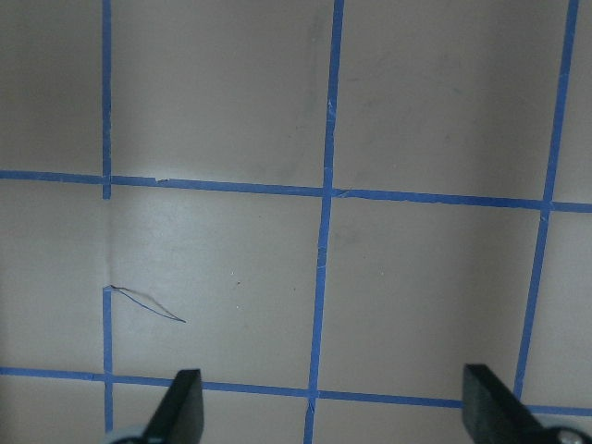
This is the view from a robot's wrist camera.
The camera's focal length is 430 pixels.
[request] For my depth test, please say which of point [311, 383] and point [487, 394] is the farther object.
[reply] Point [311, 383].
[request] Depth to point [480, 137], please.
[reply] 45.8 cm.
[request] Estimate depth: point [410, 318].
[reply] 49.3 cm.
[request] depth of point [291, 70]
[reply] 45.5 cm.
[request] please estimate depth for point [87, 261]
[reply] 49.7 cm.
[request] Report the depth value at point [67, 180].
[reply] 48.3 cm.
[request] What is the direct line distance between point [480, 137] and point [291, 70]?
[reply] 21.3 cm.
